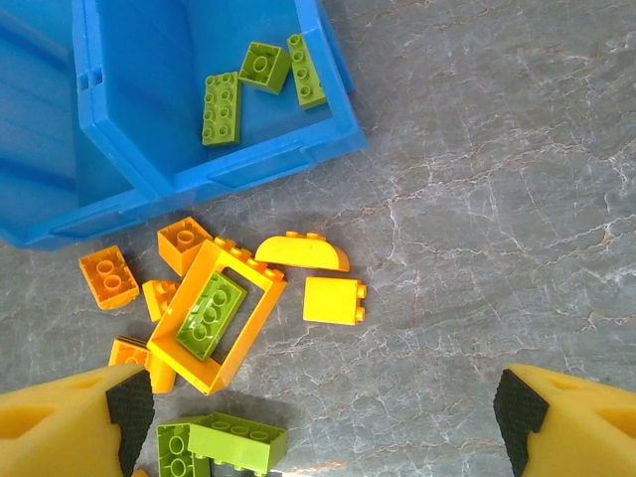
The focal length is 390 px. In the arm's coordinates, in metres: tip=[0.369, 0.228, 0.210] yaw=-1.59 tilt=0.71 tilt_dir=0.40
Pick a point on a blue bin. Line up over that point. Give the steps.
Blue bin: at (258, 163)
Where the gripper would land: (413, 331)
Gap right in the picture ≈ -0.093 m
Gap up in the picture ≈ 0.114 m
Picture right, in the arm's axes = (cos(yaw), sin(yaw)) = (cos(-1.59), sin(-1.59)) = (-0.019, -1.000)
Picture up, in the arm's axes = (-sin(yaw), cos(yaw)) = (1.000, -0.019)
Move = gap right · picture right + gap up · picture up = -0.093 · (-0.019, -1.000) + 0.114 · (1.000, -0.019) = (0.116, 0.091) m
New position = tip + move = (0.369, 0.228) + (0.116, 0.091) = (0.485, 0.319) m
Distance to move = √(0.116² + 0.091²) = 0.147 m
Already lined up (within 0.02 m)? 0.147 ≥ 0.02, so no
